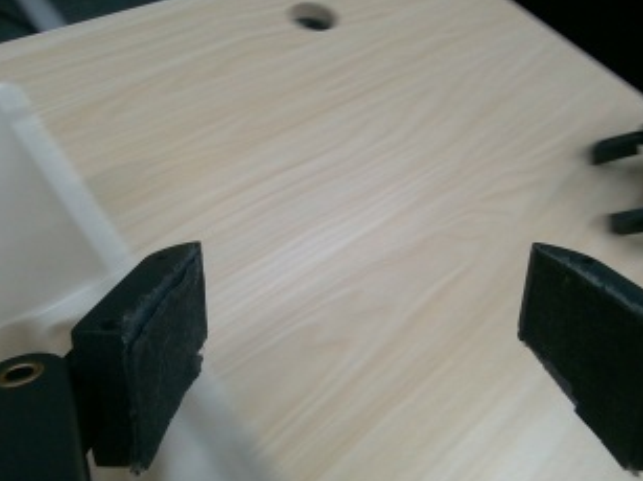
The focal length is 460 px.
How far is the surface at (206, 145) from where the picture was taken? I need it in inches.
13.8 in, roughly.
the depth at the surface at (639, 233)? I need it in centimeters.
Depth: 36.1 cm.
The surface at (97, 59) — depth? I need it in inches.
Estimated at 14.9 in.
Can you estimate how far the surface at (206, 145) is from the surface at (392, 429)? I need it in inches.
Estimated: 9.5 in.
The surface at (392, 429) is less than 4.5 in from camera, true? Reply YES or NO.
NO.
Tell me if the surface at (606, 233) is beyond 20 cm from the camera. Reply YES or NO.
YES.
